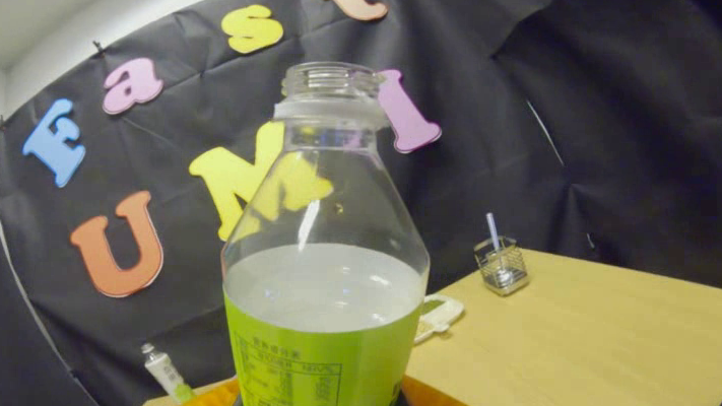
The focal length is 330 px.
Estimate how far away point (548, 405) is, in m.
0.239
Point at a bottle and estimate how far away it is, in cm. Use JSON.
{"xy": [322, 257], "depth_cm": 8.0}
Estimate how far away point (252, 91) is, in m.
0.804
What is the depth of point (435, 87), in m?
0.807
